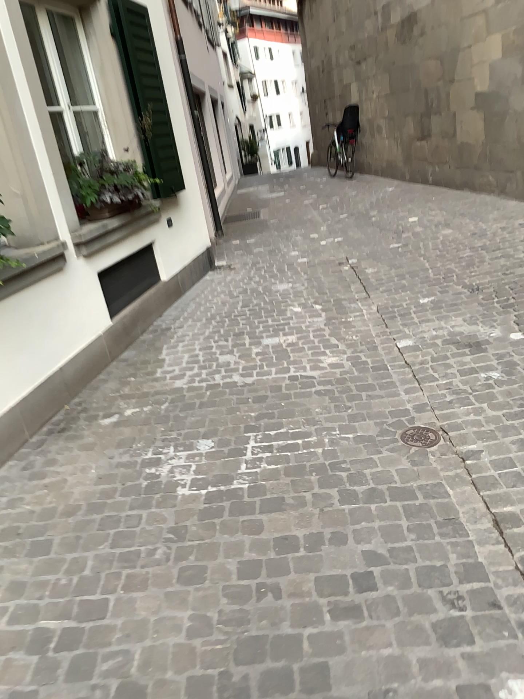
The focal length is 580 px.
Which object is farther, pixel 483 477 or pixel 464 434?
pixel 464 434

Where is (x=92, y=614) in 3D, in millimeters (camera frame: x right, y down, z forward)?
(-549, 860, 1858)

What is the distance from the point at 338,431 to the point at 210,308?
7.63 feet

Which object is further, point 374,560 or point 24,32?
point 24,32

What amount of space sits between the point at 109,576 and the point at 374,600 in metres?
0.91

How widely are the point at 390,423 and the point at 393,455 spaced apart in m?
0.28

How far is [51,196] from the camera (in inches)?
136

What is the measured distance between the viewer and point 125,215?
4301 millimetres

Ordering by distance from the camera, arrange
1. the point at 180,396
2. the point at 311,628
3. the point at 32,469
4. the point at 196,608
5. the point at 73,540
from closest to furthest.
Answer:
the point at 311,628, the point at 196,608, the point at 73,540, the point at 32,469, the point at 180,396

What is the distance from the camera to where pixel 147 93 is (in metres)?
4.84

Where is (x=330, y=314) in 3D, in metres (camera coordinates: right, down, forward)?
(0.50, -0.25, 4.32)

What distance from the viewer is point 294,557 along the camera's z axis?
200 centimetres

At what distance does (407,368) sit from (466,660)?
188 centimetres

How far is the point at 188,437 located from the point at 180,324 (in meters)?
1.79

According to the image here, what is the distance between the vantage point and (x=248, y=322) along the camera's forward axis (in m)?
4.37

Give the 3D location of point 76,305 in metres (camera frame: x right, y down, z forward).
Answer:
(-1.17, -0.26, 3.62)

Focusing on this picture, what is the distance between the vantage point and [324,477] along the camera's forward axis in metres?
2.42

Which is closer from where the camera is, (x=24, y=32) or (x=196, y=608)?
(x=196, y=608)

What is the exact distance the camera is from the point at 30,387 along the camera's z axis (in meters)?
3.10

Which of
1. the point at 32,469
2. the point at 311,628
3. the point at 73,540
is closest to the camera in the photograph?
the point at 311,628

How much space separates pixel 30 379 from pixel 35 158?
49.8 inches

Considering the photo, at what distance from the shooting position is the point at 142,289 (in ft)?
15.3

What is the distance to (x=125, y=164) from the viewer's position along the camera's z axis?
430 cm
